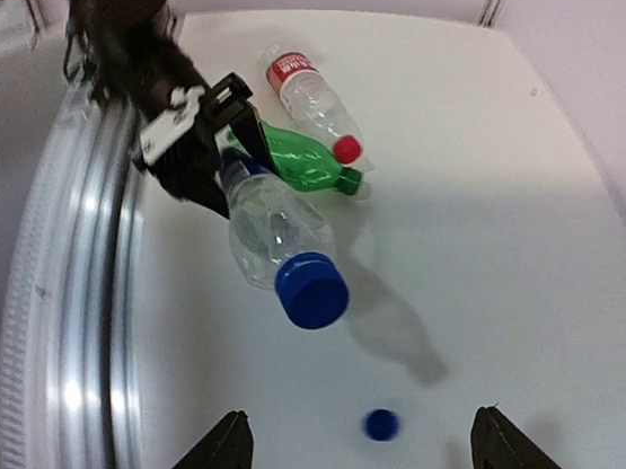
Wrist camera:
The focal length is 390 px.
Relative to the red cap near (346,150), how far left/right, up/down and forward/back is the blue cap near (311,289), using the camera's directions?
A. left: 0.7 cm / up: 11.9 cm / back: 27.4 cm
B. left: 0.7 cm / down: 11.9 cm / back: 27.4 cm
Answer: B
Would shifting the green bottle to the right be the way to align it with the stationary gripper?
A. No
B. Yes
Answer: B
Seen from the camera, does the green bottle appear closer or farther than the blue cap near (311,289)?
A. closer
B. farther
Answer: B
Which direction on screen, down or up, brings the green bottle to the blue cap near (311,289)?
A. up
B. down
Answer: B
